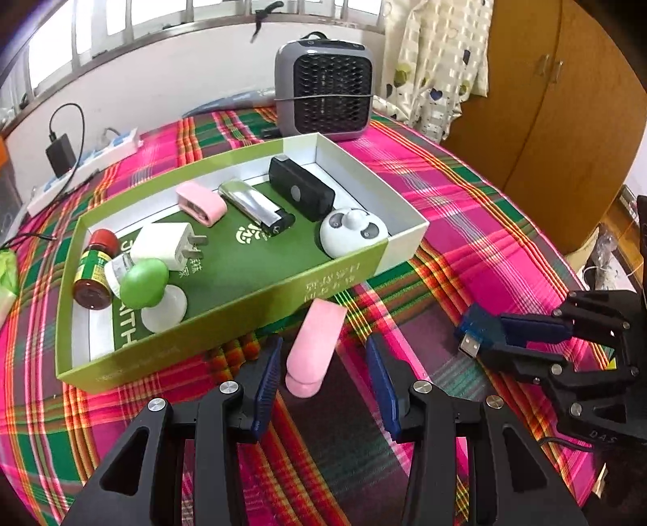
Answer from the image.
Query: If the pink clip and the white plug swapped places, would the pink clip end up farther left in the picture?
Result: yes
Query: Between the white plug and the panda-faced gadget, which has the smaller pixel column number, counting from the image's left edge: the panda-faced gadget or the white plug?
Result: the white plug
